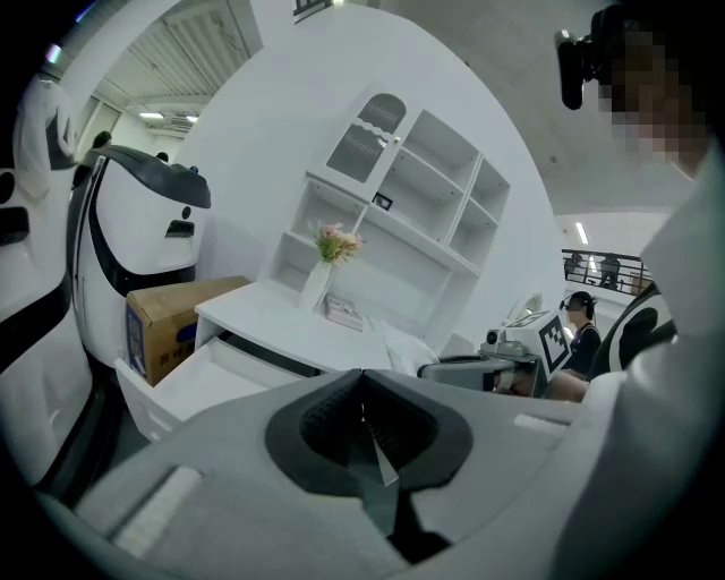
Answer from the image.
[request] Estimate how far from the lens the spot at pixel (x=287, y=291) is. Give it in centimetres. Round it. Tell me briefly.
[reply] Relative to the camera, the spot at pixel (x=287, y=291) sits at a depth of 76 cm.
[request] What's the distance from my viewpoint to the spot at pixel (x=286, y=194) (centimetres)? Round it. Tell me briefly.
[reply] From the lens, the spot at pixel (x=286, y=194) is about 87 cm away.
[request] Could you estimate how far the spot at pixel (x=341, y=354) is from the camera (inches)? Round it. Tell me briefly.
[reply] From where the picture was taken, the spot at pixel (x=341, y=354) is about 20 in away.
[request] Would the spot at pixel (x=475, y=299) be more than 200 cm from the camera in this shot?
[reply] nope
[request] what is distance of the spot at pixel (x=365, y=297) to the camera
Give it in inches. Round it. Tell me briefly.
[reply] The spot at pixel (x=365, y=297) is at a depth of 41 in.
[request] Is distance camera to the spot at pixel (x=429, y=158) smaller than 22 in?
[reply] nope
